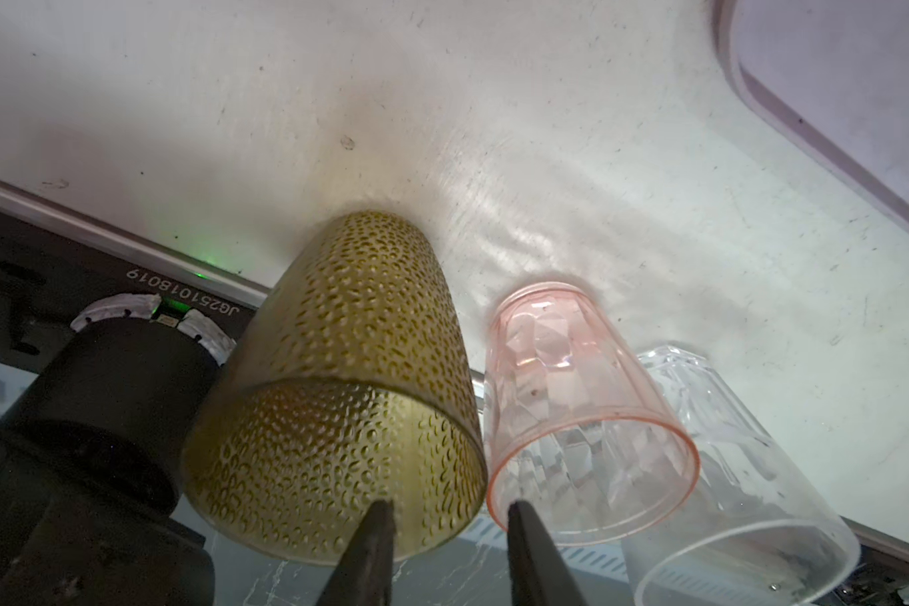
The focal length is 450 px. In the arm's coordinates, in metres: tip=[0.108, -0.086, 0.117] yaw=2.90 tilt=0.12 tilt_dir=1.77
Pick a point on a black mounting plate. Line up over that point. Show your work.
Black mounting plate: at (12, 273)
Going straight down, the gripper lands at: (429, 248)
Error right in the image ≈ -0.163 m
Error up in the image ≈ 0.000 m
Image right, in the arm's axes = (cos(yaw), sin(yaw)) = (cos(2.90), sin(2.90)) = (-0.971, 0.239)
Image up, in the arm's axes = (-sin(yaw), cos(yaw)) = (-0.239, -0.971)
Move = error right * image right + error up * image up = -0.163 * (-0.971, 0.239) + 0.000 * (-0.239, -0.971) = (0.158, -0.039) m
Target = tip + move = (0.108, -0.086) + (0.158, -0.039) = (0.266, -0.125) m
Distance to move = sqrt(0.158^2 + (-0.039)^2) = 0.163 m
Lined up before the move (within 0.02 m)? 0.163 >= 0.02, so no
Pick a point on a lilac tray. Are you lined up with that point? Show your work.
Lilac tray: at (901, 31)
Going straight down, the gripper lands at: (429, 248)
Error right in the image ≈ 0.160 m
Error up in the image ≈ 0.078 m
Image right, in the arm's axes = (cos(yaw), sin(yaw)) = (cos(2.90), sin(2.90)) = (-0.971, 0.239)
Image up, in the arm's axes = (-sin(yaw), cos(yaw)) = (-0.239, -0.971)
Move = error right * image right + error up * image up = 0.160 * (-0.971, 0.239) + 0.078 * (-0.239, -0.971) = (-0.174, -0.037) m
Target = tip + move = (0.108, -0.086) + (-0.174, -0.037) = (-0.066, -0.123) m
Distance to move = sqrt((-0.174)^2 + (-0.037)^2) = 0.178 m
Lined up (within 0.02 m)? 0.178 >= 0.02, so no
